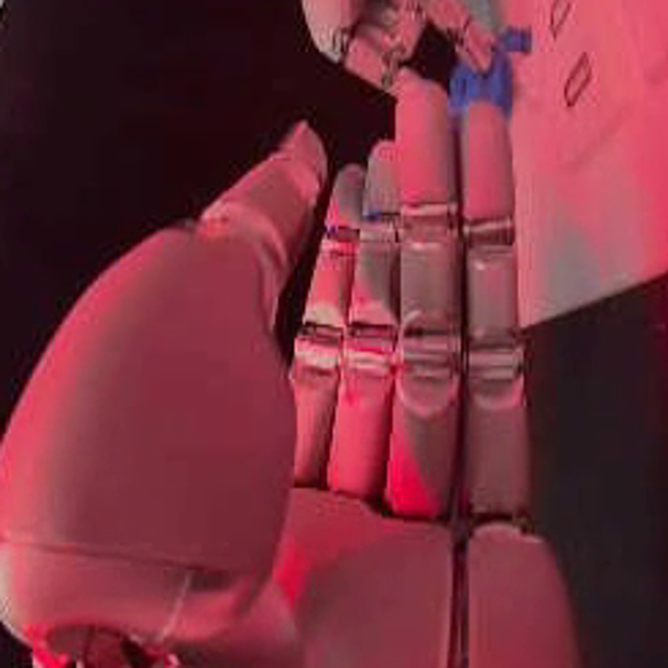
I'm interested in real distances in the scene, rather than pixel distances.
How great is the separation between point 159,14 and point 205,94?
0.948 ft

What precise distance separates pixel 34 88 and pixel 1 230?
37.2 centimetres

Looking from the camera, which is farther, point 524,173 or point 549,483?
point 524,173

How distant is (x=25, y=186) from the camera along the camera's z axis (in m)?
0.702

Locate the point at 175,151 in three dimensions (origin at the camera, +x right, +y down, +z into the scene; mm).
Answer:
(-324, -305, 675)

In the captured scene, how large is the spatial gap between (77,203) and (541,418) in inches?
35.43

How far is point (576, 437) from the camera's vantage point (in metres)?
0.148

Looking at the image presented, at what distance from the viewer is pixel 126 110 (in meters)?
0.694

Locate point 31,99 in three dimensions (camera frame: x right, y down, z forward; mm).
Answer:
(-869, -537, 730)

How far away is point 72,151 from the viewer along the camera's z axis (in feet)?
2.291

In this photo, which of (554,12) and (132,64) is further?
(132,64)

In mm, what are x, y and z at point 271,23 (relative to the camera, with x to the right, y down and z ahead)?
(-119, -549, 684)

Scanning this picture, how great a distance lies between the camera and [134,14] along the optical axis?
72.0 centimetres

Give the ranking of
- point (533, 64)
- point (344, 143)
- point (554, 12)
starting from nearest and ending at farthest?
point (554, 12), point (533, 64), point (344, 143)

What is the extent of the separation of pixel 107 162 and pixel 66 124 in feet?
0.681

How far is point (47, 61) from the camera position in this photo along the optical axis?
73.8 cm

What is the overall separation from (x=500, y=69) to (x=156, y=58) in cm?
81.1

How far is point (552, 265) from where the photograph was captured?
0.181m

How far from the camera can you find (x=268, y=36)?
0.682m

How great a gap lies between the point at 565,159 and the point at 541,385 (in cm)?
9.3

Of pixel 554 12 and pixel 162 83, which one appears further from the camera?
pixel 162 83

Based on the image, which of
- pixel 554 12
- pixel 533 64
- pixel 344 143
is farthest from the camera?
pixel 344 143

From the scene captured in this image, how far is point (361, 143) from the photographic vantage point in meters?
0.646
